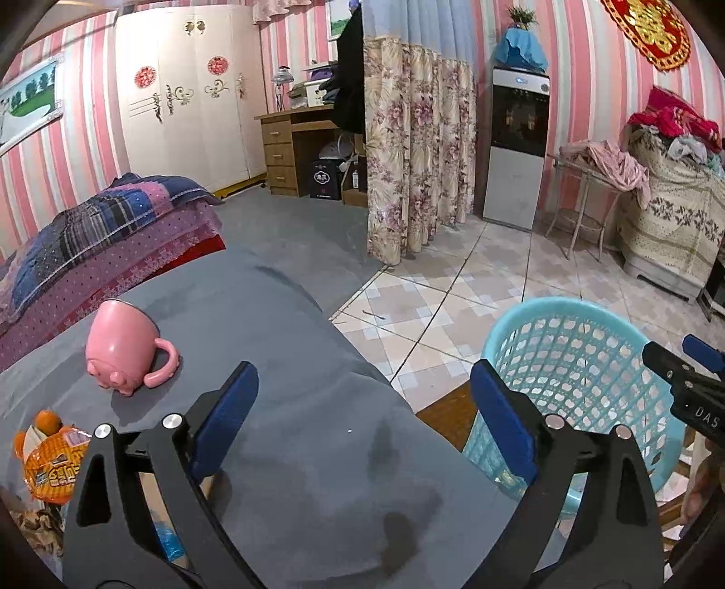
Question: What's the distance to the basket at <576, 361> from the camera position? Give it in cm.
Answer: Around 28.1 cm.

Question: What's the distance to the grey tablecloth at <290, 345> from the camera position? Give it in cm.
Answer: Around 24.8 cm.

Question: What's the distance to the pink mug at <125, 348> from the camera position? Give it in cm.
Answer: Around 18.0 cm.

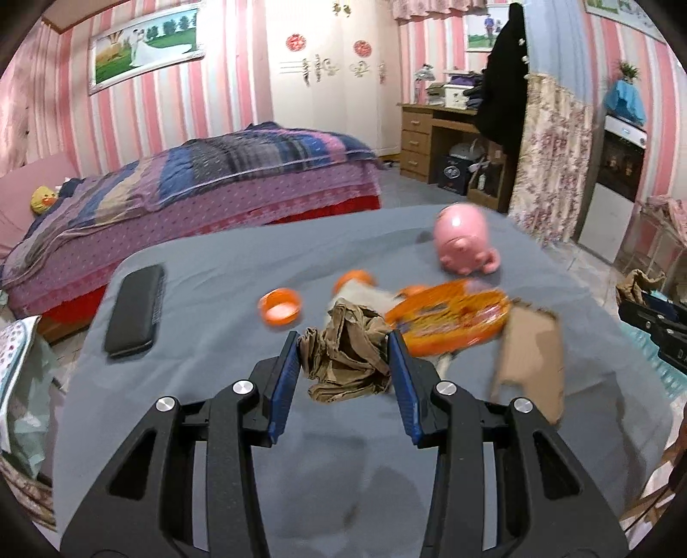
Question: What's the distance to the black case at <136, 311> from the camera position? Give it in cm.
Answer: Around 25.4 cm.

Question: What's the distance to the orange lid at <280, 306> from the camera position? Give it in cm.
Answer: Around 27.5 cm.

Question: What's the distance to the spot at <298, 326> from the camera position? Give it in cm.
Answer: Around 26.4 cm.

